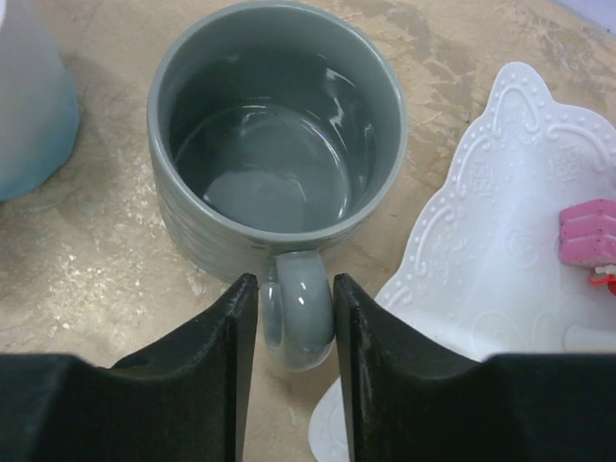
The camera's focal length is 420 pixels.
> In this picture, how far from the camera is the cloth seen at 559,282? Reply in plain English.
I don't see the cloth anywhere in the frame.
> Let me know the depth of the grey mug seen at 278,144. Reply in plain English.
21.0 centimetres, roughly.
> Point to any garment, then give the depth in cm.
I can't find the garment in this picture.
